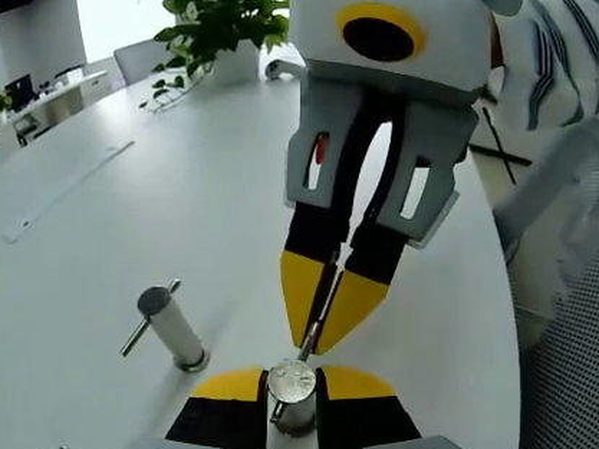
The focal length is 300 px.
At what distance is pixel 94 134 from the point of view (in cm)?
58.0

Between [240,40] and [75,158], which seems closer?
[75,158]

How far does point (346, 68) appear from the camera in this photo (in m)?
0.109

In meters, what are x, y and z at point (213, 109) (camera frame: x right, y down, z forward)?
(-0.179, -0.243, 0.590)

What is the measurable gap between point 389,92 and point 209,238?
8.23 inches

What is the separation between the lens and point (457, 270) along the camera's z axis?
0.231 m

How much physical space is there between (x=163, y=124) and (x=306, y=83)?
1.722 feet

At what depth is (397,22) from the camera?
71mm

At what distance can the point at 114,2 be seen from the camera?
7.458ft

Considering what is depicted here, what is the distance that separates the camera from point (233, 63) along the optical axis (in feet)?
2.437

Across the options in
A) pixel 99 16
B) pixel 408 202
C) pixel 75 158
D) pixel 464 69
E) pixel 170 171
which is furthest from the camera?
pixel 99 16

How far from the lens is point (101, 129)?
595mm

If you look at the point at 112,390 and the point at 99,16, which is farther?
the point at 99,16

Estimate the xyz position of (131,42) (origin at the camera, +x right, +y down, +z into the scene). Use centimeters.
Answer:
(-185.9, -208.6, 258.6)

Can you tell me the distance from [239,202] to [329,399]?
0.836ft

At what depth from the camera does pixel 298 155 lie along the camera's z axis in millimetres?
138

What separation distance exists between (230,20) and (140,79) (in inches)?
37.91

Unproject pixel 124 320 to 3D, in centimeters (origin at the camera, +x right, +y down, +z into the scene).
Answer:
(-13.7, 7.5, 20.1)

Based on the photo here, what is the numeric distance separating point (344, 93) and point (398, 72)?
3.3 cm

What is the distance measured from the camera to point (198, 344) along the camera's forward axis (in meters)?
0.173

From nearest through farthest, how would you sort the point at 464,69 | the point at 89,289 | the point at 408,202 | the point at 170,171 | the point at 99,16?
the point at 464,69, the point at 89,289, the point at 408,202, the point at 170,171, the point at 99,16

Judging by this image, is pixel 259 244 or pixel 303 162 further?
pixel 259 244

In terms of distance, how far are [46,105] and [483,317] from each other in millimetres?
4067
